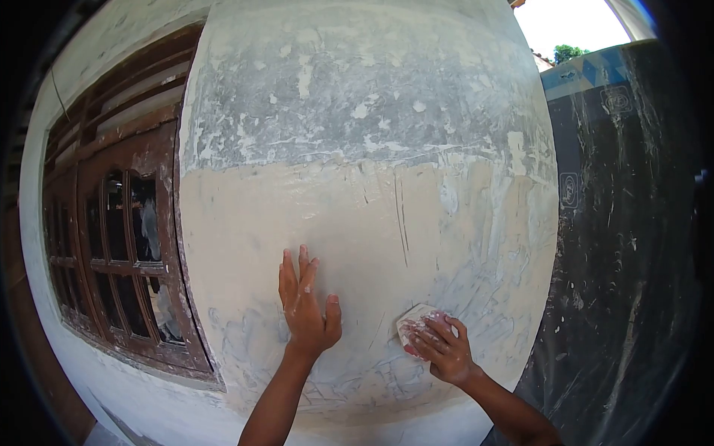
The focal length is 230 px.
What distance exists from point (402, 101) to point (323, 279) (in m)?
0.35

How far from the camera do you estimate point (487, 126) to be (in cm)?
40.5

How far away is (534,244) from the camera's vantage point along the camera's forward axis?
45.1 centimetres

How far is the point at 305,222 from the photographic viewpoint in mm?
378

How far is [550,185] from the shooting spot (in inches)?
17.45

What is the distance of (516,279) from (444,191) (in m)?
0.30

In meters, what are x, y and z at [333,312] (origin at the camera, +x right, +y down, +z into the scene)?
(-0.035, 0.130, 0.316)

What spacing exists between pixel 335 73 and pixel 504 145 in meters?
0.38

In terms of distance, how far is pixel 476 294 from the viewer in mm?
437

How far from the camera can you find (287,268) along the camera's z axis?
334mm

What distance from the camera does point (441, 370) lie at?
12.50 inches

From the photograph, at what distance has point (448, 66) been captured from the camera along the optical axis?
0.38 metres

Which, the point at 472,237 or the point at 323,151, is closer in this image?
the point at 323,151

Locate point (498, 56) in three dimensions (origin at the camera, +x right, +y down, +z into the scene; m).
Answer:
(0.361, -0.430, 0.389)

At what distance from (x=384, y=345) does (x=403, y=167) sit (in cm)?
34.7

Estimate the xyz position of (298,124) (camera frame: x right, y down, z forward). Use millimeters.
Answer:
(-98, -167, 356)

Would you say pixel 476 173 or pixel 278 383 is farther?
pixel 476 173

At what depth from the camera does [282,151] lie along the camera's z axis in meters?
0.36

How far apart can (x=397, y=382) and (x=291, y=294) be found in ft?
1.13

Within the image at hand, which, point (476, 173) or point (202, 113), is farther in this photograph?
point (476, 173)

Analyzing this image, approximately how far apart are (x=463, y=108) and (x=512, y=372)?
78.8 centimetres
